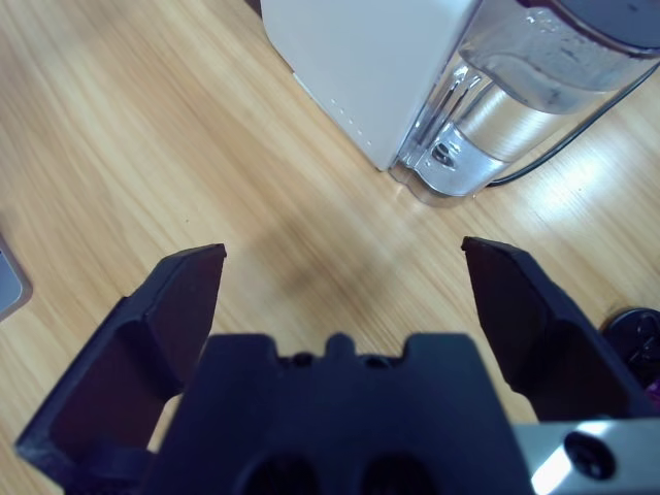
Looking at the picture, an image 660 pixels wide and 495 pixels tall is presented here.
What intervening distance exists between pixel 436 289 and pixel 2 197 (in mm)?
353

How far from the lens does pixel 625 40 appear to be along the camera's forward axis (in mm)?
110

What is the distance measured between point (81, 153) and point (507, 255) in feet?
1.025

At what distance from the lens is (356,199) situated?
265 millimetres

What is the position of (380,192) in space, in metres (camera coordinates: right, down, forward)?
(0.036, -0.061, 0.269)

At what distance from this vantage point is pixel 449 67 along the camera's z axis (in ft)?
0.533

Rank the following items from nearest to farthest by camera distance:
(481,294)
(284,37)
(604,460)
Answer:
(604,460) → (481,294) → (284,37)

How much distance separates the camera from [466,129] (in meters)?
0.184

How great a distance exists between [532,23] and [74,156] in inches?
12.42

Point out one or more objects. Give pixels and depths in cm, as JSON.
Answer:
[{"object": "machine", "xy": [361, 62], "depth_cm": 20.2}]

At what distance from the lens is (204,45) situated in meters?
0.281

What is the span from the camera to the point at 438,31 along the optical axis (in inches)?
5.77

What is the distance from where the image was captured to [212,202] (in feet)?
0.816

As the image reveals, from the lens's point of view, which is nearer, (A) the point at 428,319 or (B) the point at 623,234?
(A) the point at 428,319

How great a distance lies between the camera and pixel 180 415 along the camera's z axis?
0.152 ft

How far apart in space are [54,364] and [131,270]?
81 mm

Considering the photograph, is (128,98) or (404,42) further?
(128,98)

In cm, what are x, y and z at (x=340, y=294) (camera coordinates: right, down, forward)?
(0.2, 2.6, 24.5)
